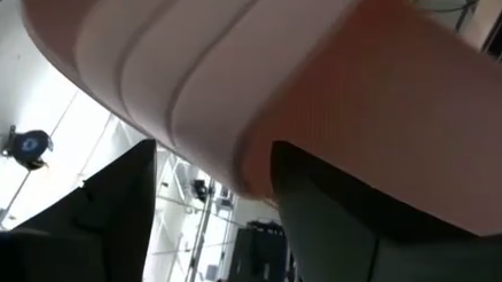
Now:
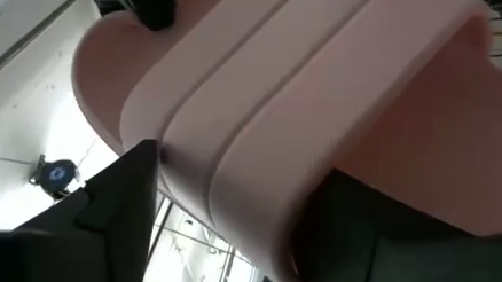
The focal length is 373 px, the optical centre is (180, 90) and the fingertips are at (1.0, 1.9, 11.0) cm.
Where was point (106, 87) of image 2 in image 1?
[59, 20]
